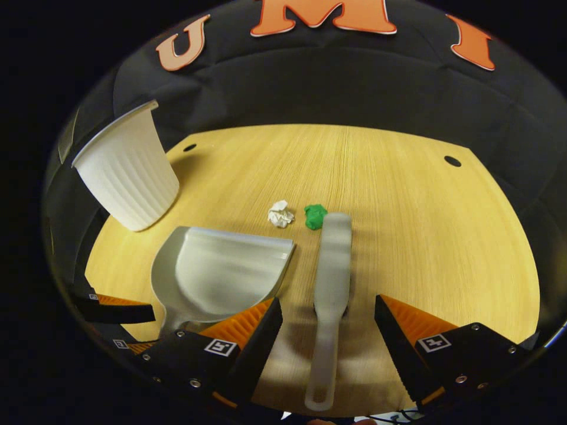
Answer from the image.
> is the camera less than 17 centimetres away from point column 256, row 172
nope
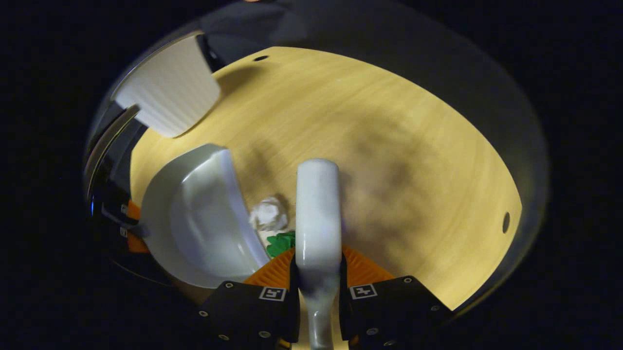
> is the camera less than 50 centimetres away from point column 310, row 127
yep
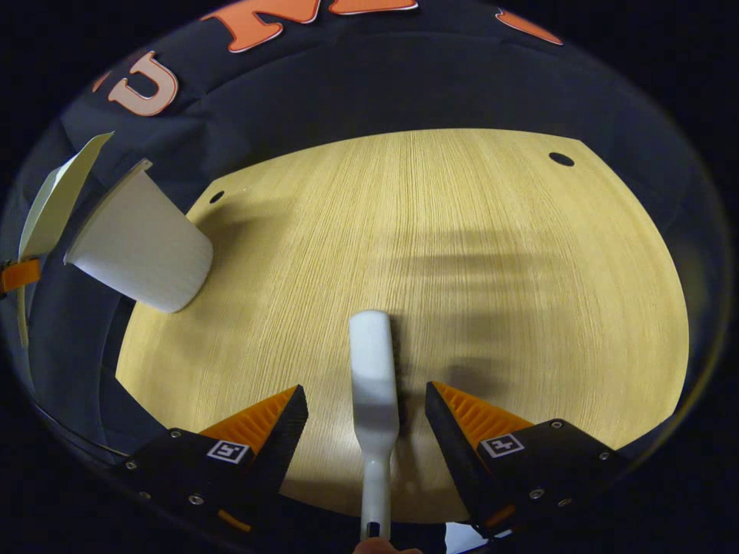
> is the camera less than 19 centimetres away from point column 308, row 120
nope
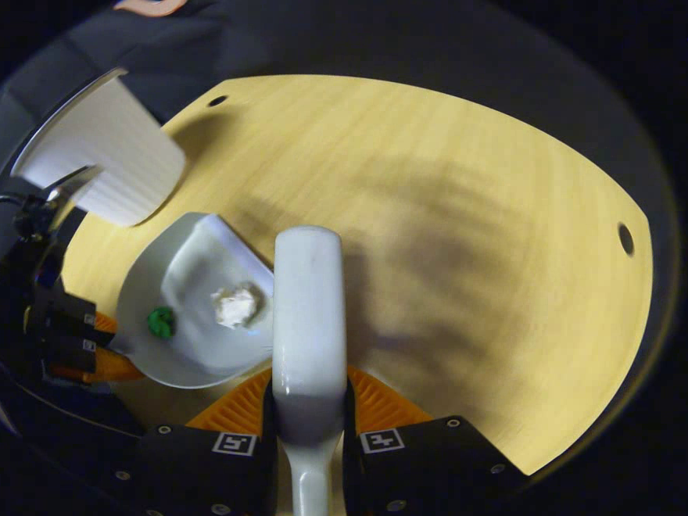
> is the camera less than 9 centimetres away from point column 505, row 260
nope
